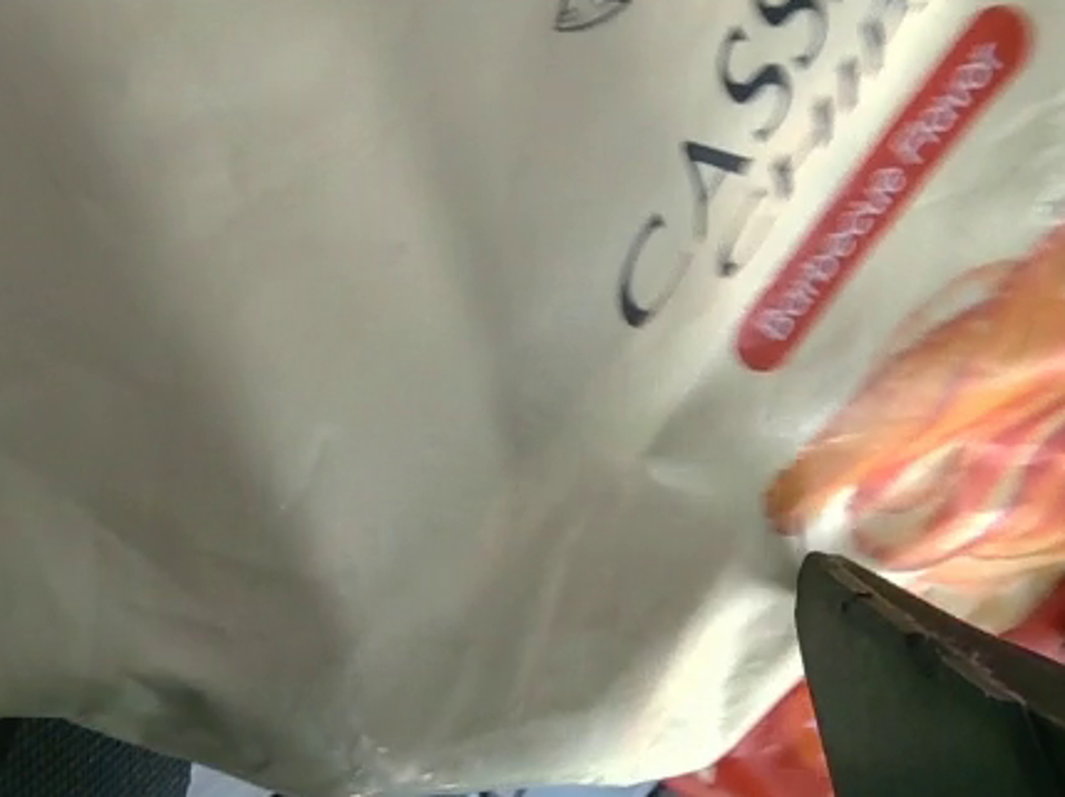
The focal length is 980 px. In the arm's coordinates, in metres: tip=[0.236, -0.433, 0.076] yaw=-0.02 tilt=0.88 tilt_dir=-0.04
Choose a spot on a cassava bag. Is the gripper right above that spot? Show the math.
Cassava bag: pixel (348, 291)
Spot straight below the gripper: (519, 564)
Error right in the picture ≈ -0.018 m
Error up in the picture ≈ 0.066 m
Picture right, in the arm's axes = (cos(yaw), sin(yaw)) = (cos(-0.02), sin(-0.02)) = (1.000, -0.020)
Picture up, in the arm's axes = (-sin(yaw), cos(yaw)) = (0.020, 1.000)
Move = error right × picture right + error up × picture up = -0.018 × (1.000, -0.020) + 0.066 × (0.020, 1.000) = (-0.017, 0.066) m
Target = tip + move = (0.236, -0.433) + (-0.017, 0.066) = (0.219, -0.367) m
Length of the move = √((-0.017)² + 0.066²) = 0.068 m
Lined up (within 0.02 m)? 0.068 ≥ 0.02, so no
